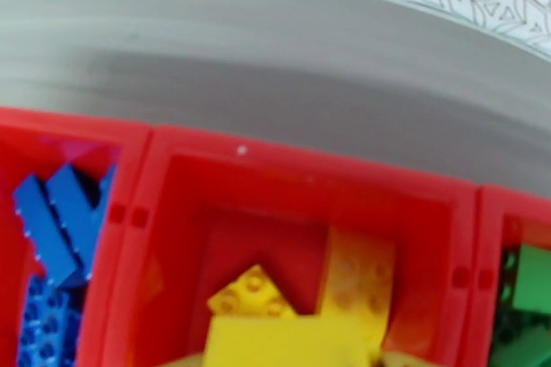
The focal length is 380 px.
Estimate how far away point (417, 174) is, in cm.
12.6
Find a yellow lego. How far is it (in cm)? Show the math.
Pixel: (360, 260)
Endpoints: (324, 282), (392, 292)
Size in the image = √((392 - 324)² + (292 - 282)²) = 69 px
Physical size ≈ 3.2 cm
Distance = focal length · physical size / size in the image = 380 · 3.2 / 69 = 17.6 cm
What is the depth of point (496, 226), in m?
0.119
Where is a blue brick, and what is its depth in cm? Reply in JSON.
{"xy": [54, 253], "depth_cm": 15.9}
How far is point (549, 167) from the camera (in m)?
0.211
